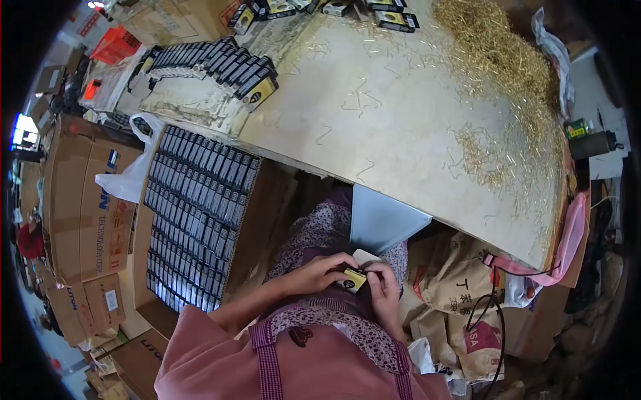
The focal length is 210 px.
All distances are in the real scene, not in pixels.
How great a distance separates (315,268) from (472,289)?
1.771 ft

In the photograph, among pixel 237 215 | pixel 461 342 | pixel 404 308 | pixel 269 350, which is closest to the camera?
pixel 269 350

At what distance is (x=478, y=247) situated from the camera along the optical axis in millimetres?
498

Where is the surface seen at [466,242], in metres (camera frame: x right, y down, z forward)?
(0.487, 0.133, 0.563)

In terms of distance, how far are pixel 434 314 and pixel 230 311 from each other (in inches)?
39.38

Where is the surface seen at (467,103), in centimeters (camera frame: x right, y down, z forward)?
(29.7, -20.5, 30.5)

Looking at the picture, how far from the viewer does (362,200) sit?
0.339 meters

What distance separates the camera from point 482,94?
0.299 m

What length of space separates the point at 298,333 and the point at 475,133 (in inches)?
17.72

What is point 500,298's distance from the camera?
391 millimetres

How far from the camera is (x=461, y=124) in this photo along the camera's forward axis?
30.6 centimetres

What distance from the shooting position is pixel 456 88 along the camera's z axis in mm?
305

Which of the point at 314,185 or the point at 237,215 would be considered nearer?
the point at 237,215

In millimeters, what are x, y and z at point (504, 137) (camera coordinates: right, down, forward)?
(395, -144, 296)

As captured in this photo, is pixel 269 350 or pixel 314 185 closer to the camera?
pixel 269 350

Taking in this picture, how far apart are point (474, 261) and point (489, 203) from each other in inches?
12.08

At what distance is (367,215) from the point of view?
0.352 meters

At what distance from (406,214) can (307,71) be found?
31.5cm

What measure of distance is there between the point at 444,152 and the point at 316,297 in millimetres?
351

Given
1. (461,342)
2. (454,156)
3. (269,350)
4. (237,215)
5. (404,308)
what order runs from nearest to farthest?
(269,350)
(454,156)
(237,215)
(461,342)
(404,308)

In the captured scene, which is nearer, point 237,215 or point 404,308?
point 237,215

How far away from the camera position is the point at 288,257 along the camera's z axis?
1.521ft

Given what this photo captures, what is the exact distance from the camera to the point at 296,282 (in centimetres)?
33.5
